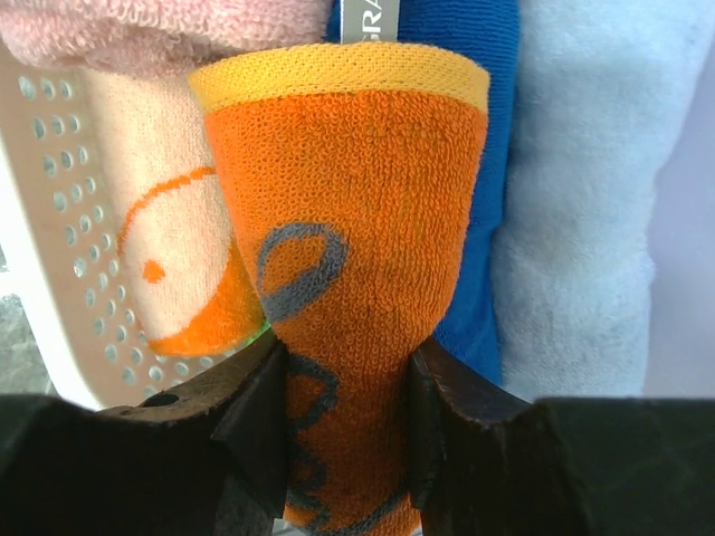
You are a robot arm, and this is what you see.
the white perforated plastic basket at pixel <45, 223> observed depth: 13.3 centimeters.
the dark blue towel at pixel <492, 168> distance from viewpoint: 14.5 centimeters.
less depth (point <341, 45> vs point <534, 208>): Point <341, 45>.
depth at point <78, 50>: 9.9 centimeters.
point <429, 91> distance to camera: 9.0 centimeters.
